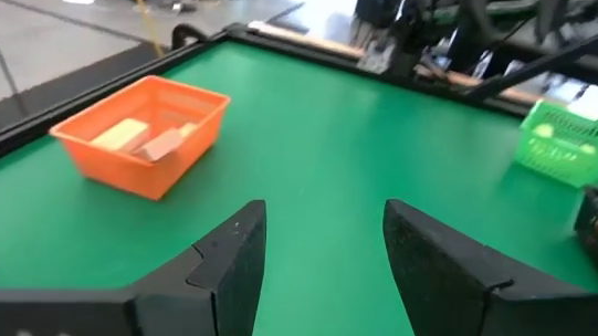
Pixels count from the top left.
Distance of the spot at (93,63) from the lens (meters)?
2.420 meters

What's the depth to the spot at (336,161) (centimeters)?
45.1 centimeters

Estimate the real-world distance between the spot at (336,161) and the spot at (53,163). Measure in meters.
0.316 meters

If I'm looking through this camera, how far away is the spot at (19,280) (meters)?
0.262 meters

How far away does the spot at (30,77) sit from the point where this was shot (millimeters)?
2143 millimeters

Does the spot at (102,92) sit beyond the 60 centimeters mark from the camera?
No

